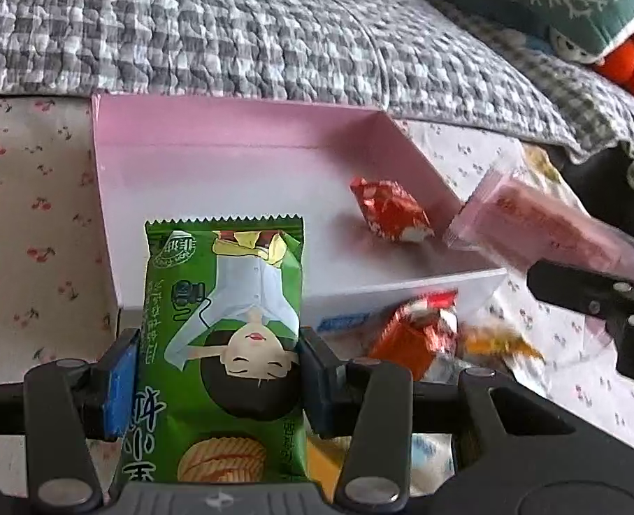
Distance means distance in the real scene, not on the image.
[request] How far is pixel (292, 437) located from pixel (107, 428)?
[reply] 4.7 cm
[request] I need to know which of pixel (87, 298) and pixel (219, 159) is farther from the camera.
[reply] Pixel (219, 159)
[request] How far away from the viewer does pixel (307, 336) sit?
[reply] 14.1 cm
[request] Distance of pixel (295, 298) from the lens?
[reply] 15.1 cm
